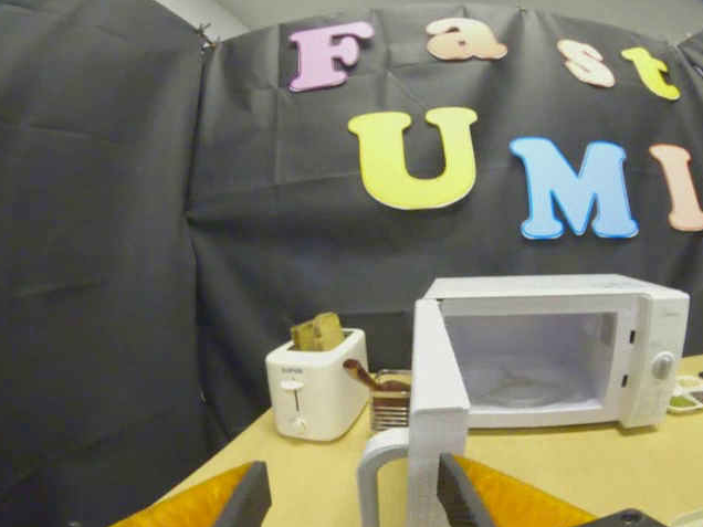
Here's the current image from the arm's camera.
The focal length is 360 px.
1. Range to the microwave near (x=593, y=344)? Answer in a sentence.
The microwave near (x=593, y=344) appears at a camera distance of 533 millimetres.
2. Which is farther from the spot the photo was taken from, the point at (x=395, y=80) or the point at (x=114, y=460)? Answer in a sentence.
From the camera's viewpoint, the farther of the point at (x=395, y=80) and the point at (x=114, y=460) is the point at (x=395, y=80).
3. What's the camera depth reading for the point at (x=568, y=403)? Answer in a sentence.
As far as I can tell, the point at (x=568, y=403) is 478 millimetres from the camera.
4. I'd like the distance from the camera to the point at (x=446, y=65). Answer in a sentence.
The camera sees the point at (x=446, y=65) at a depth of 928 millimetres.
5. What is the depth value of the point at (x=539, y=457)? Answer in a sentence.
The distance between the lens and the point at (x=539, y=457) is 408 millimetres.
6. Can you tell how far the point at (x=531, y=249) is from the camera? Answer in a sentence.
The distance between the lens and the point at (x=531, y=249) is 848 millimetres.
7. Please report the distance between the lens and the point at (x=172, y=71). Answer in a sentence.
As far as I can tell, the point at (x=172, y=71) is 941 millimetres from the camera.
